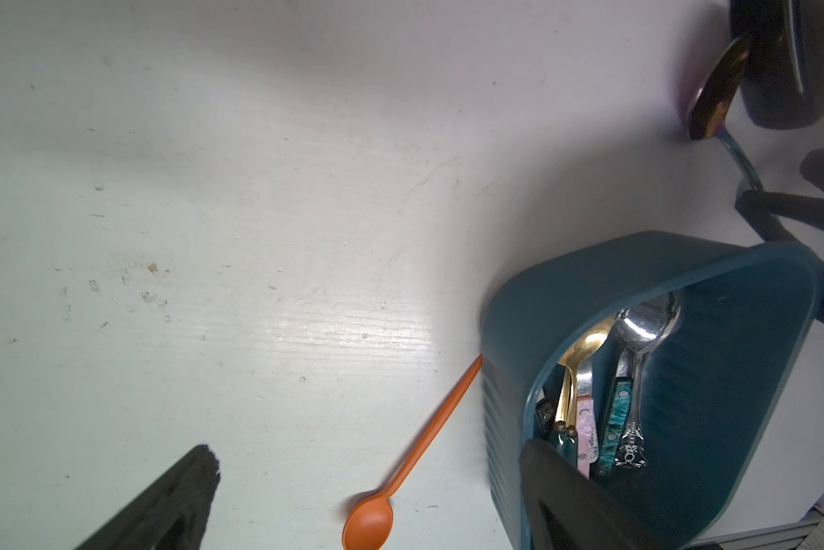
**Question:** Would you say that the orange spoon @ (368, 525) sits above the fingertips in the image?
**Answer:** No.

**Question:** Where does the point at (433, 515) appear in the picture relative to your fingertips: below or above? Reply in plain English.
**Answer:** In the picture, the point at (433, 515) is below the fingertips.

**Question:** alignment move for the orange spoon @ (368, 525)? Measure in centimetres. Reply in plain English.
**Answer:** The move is 0.3 centimetres to the left and 18.6 centimetres down.

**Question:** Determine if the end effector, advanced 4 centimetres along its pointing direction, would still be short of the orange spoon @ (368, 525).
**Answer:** Yes

